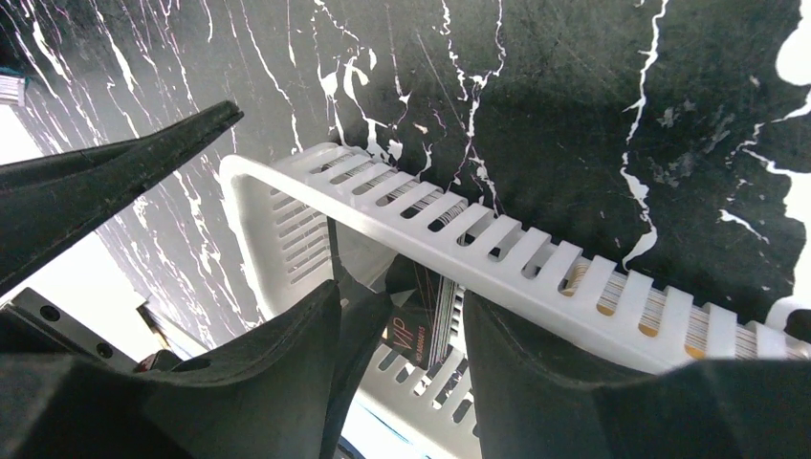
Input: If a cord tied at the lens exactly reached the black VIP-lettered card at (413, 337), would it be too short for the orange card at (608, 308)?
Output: No
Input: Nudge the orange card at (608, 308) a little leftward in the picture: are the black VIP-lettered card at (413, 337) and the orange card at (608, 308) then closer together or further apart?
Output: Closer together
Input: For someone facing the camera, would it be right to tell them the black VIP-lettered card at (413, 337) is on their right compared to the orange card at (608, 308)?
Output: Yes
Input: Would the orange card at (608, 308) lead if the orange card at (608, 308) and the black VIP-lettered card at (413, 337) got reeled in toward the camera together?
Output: Yes
